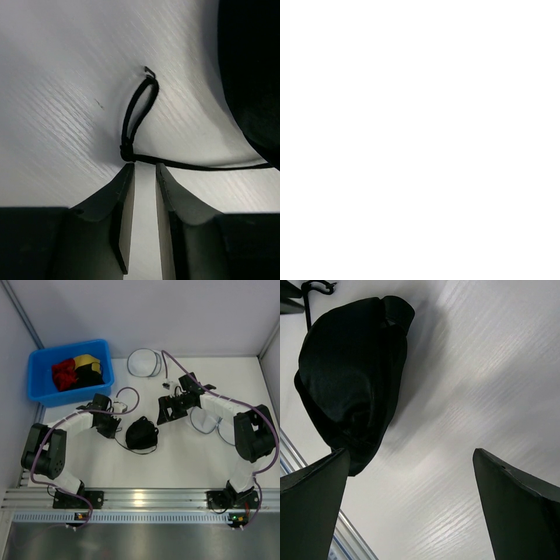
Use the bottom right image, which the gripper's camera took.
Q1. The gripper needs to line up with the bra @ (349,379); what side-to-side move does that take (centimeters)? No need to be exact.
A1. Left: 5 cm

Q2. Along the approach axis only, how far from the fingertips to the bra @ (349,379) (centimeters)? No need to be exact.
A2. 6 cm

